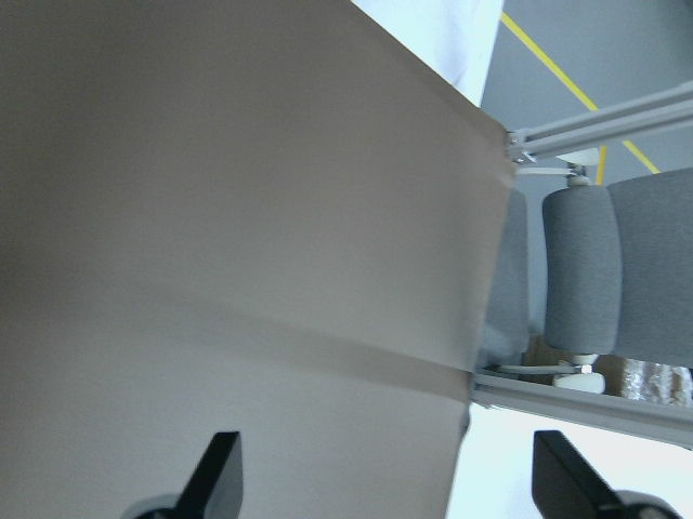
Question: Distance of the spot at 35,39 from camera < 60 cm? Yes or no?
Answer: yes

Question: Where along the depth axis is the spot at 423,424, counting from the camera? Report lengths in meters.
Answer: 0.489 m

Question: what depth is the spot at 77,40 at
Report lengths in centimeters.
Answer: 33.5 cm

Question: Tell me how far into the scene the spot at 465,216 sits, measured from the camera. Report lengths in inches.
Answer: 21.8 in

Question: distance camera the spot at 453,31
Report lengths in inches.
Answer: 25.0 in

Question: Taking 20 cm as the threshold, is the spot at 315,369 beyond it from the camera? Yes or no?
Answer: yes

